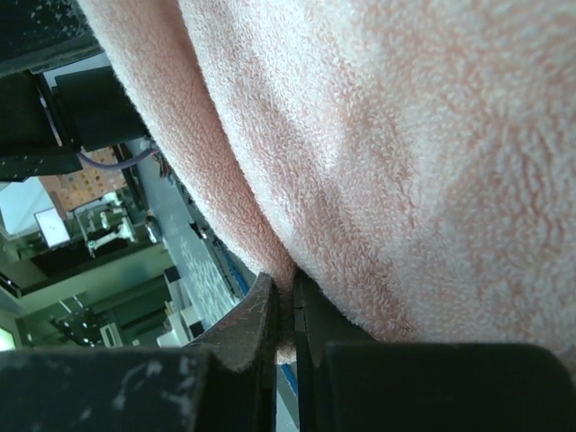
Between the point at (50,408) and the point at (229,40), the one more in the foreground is the point at (50,408).
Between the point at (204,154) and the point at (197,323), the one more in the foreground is the point at (204,154).
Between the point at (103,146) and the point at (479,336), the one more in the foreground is the point at (479,336).
